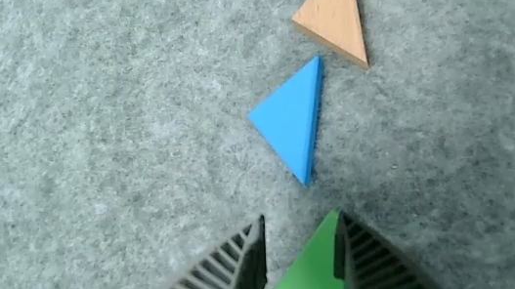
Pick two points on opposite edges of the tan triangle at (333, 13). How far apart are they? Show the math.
Actual size: about 2.5 cm
Endpoints: (292, 21), (358, 9)
Apparent size = sqrt((358 - 292)^2 + (21 - 9)^2) = 67 px
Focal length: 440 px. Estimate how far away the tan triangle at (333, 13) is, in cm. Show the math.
Distance from the camera = focal length * actual size / apparent size = 440 * 2.5 / 67 = 16.4 cm
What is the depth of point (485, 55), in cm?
15.0
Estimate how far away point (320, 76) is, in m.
0.164
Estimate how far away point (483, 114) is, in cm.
14.6
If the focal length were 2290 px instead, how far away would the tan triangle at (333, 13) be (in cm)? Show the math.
Distance from the camera = focal length * actual size / apparent size = 2290 * 2.5 / 67 = 85.4 cm
